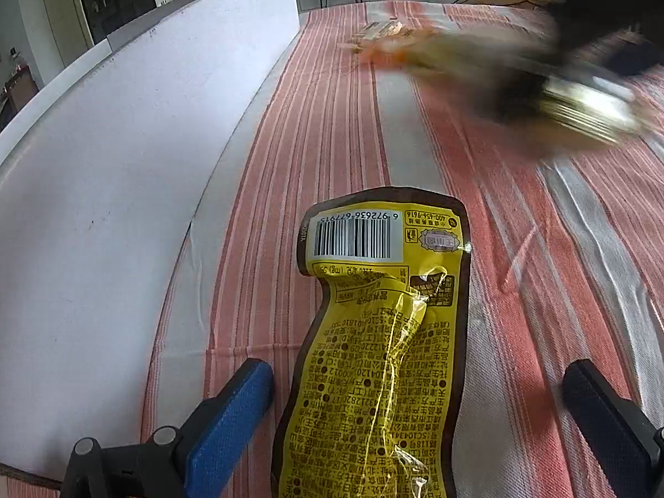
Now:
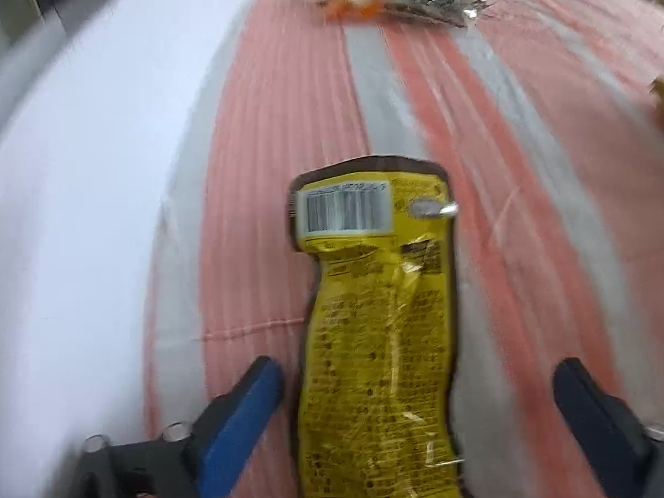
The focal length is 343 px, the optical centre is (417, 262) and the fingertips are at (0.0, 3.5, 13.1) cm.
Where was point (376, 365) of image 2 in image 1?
[370, 393]
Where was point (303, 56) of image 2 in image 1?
[334, 98]
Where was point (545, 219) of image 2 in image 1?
[567, 257]
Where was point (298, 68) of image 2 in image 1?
[329, 109]
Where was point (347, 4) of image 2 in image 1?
[379, 51]
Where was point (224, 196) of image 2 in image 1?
[246, 222]
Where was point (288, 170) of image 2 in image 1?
[308, 200]
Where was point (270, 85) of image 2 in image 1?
[299, 123]
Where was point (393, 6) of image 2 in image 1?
[423, 54]
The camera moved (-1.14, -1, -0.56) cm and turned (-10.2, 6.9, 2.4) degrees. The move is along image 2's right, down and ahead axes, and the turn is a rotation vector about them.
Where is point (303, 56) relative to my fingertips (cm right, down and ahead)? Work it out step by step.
Match in image 1: (334, 98)
Lens distortion: too large to triangulate
Depth by eye ~ 18.8 cm
Right of the camera ~ -7.6 cm
Down from the camera ~ -13.6 cm
Offset = (right, down, depth) - fingertips = (-7.6, -13.6, 18.8) - (0.0, 3.5, 13.1) = (-7.6, -17.1, 5.7) cm
Between the fingers? no
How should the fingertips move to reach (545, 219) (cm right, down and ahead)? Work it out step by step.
Match in image 1: (567, 257)
Lens distortion: small
Corrected for the turn = (567, 257) rotated by (10.2, -6.9, -2.4) degrees = (521, 191)
Shift in y = 191 - 219 = -28 px
Pixels from centre = 191 - 262 = -71 px
Depth = (focal length * move down - pixels from centre * move ahead) / shift = (343 * (-1) - (-71) * (-0.56)) / (-28) = (-343 - 39.76) / (-28) = -382.76 / (-28) = 13.7 cm
Right of the camera ~ 5.4 cm
Down from the camera ~ -1.8 cm
Offset = (right, down, depth) - fingertips = (5.4, -1.8, 13.7) - (0.0, 3.5, 13.1) = (5.4, -5.3, 0.6) cm
Between the fingers? no
